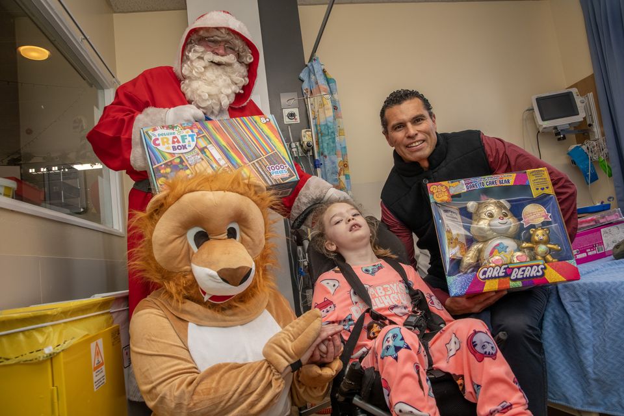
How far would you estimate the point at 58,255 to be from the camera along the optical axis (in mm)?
1909

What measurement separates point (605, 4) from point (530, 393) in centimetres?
345

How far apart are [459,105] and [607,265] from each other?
237 centimetres

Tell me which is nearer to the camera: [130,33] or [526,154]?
[526,154]

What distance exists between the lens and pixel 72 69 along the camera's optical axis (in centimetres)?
265

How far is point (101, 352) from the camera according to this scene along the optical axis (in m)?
1.31

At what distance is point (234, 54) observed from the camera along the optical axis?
1992 mm

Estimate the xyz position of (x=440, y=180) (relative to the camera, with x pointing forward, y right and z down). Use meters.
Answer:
(1.98, 0.59, -0.13)

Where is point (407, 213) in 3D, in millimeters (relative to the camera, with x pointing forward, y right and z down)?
(2076, 461, 27)

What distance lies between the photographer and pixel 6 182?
5.33 feet

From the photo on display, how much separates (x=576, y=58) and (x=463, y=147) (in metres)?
2.87

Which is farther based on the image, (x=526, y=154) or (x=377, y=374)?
(x=526, y=154)

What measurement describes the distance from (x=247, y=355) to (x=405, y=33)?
3548 millimetres

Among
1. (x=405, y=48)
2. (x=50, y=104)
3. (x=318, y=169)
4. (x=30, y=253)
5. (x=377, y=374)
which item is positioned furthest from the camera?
(x=405, y=48)

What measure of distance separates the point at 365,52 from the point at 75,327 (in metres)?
3.37

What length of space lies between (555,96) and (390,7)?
1685 millimetres

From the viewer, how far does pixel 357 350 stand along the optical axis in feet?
5.05

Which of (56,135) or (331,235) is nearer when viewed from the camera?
(331,235)

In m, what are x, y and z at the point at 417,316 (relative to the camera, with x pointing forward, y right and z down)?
(1.56, 0.38, 0.39)

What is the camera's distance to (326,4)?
3867 millimetres

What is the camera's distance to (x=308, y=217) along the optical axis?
196 centimetres

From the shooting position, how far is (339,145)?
130 inches

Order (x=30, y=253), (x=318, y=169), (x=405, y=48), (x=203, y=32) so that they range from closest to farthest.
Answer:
(x=30, y=253)
(x=203, y=32)
(x=318, y=169)
(x=405, y=48)
